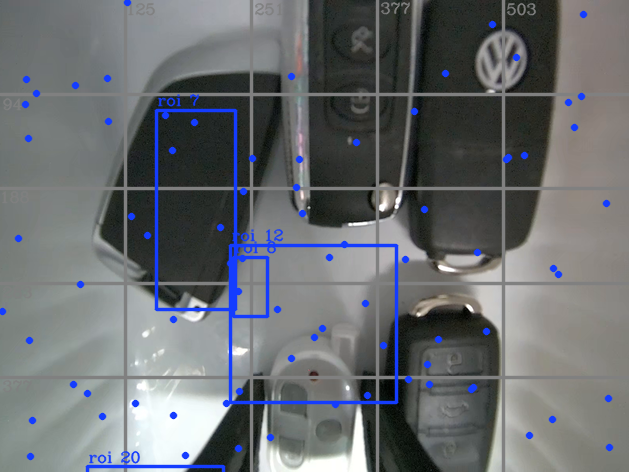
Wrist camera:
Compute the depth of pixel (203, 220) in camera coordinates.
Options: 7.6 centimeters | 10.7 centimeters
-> 7.6 centimeters
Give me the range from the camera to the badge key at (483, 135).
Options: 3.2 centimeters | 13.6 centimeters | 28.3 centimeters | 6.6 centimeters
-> 6.6 centimeters
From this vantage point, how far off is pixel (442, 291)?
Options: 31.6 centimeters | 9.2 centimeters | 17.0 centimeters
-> 9.2 centimeters
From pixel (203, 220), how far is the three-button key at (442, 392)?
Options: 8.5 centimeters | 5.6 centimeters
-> 8.5 centimeters
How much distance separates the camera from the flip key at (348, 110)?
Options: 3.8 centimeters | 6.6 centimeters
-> 6.6 centimeters
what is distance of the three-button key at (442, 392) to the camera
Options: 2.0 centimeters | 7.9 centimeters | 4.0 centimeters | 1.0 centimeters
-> 7.9 centimeters
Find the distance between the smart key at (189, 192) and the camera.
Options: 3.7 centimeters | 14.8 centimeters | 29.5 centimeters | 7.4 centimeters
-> 7.4 centimeters
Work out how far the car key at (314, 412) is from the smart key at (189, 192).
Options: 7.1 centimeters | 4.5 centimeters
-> 7.1 centimeters
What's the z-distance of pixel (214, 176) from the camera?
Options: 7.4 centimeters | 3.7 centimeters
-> 7.4 centimeters
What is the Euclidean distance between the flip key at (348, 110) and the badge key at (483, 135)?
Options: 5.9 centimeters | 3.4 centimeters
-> 3.4 centimeters
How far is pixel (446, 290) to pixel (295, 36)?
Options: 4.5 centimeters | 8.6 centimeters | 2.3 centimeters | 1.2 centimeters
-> 8.6 centimeters
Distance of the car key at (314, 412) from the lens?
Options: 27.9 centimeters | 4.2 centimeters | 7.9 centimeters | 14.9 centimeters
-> 7.9 centimeters
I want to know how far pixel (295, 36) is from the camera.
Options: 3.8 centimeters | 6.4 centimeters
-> 6.4 centimeters
